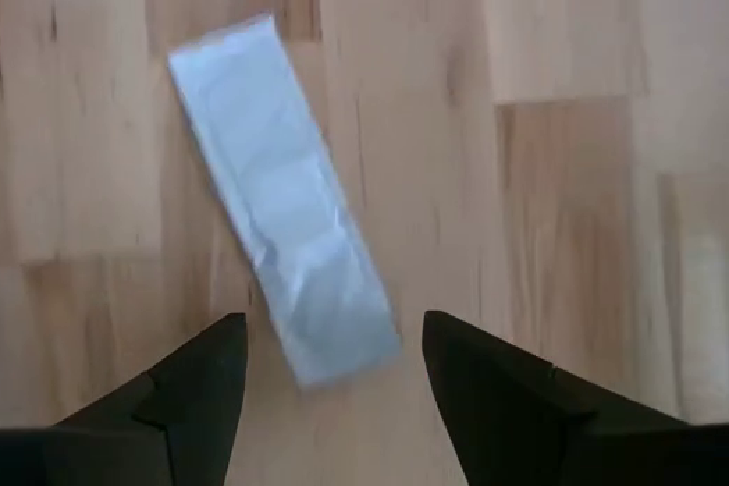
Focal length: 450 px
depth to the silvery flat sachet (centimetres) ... 11
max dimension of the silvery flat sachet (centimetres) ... 9
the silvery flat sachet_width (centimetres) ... 3
